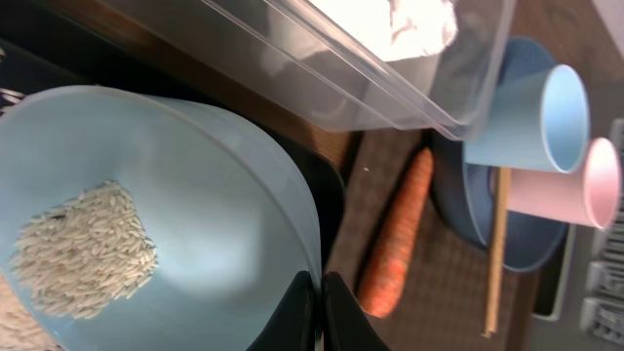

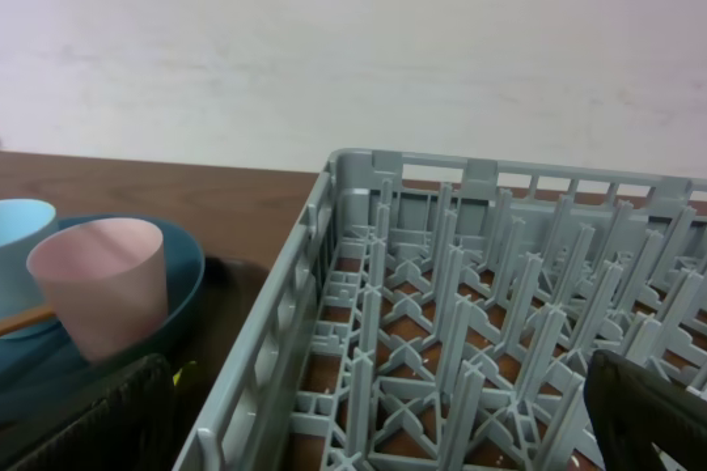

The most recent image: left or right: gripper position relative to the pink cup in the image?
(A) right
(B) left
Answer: (A)
